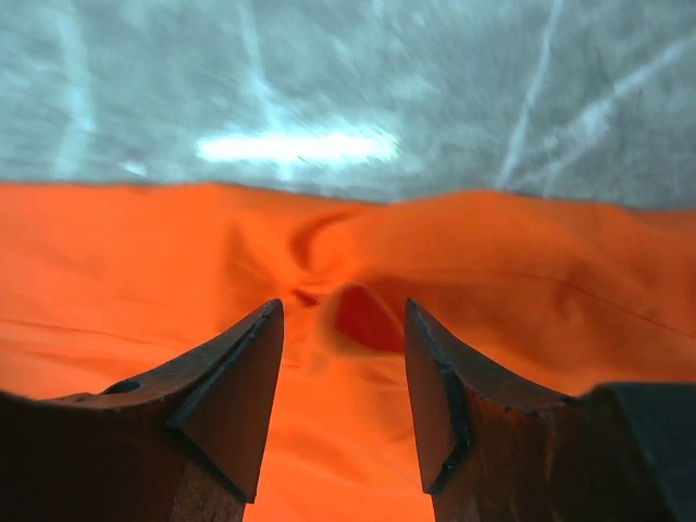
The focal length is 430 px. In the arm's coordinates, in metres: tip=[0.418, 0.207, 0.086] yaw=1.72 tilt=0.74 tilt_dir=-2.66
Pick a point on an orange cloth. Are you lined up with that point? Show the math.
Orange cloth: at (571, 293)
Spot straight below the gripper: (365, 290)
Error right in the picture ≈ 0.081 m
Error up in the picture ≈ 0.001 m
Picture right, in the arm's axes = (cos(yaw), sin(yaw)) = (cos(1.72), sin(1.72)) = (-0.149, 0.989)
Picture up, in the arm's axes = (-sin(yaw), cos(yaw)) = (-0.989, -0.149)
Move = error right * picture right + error up * picture up = 0.081 * (-0.149, 0.989) + 0.001 * (-0.989, -0.149) = (-0.013, 0.080) m
Goal = tip + move = (0.418, 0.207) + (-0.013, 0.080) = (0.405, 0.287) m
Length of the move = sqrt((-0.013)^2 + 0.080^2) = 0.081 m
Lined up (within 0.02 m)? 0.081 >= 0.02, so no
